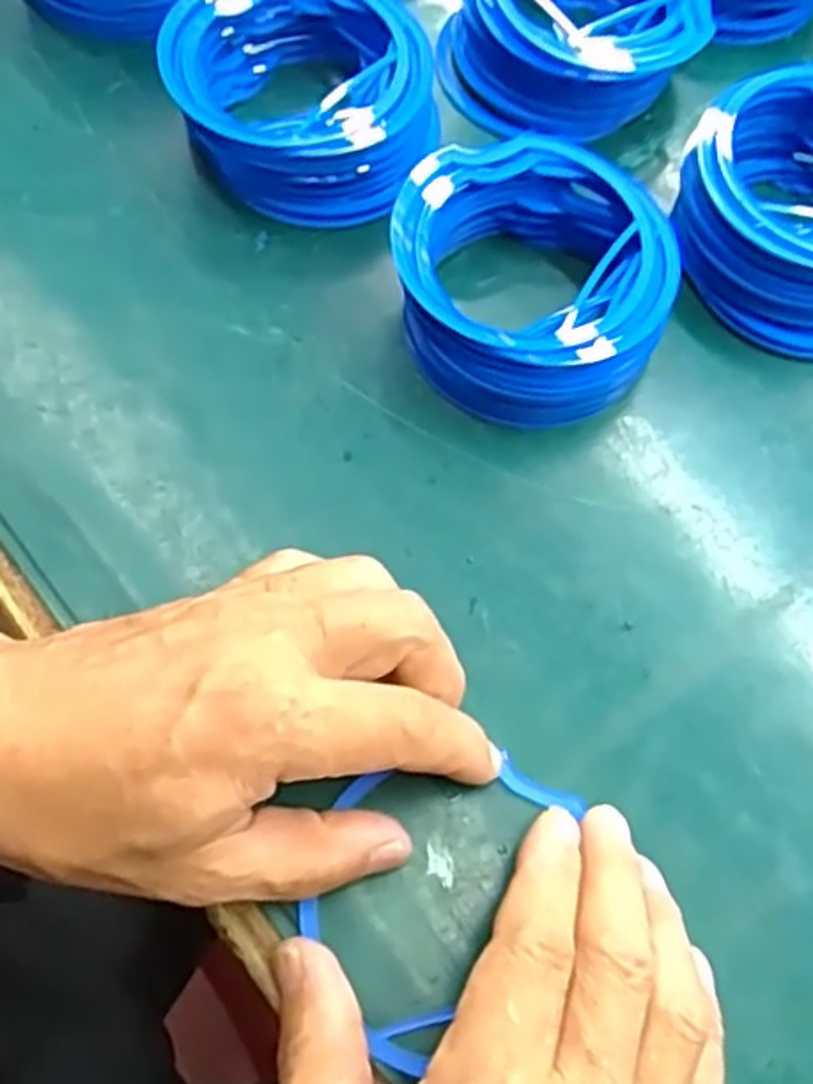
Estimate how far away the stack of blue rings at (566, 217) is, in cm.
36.6
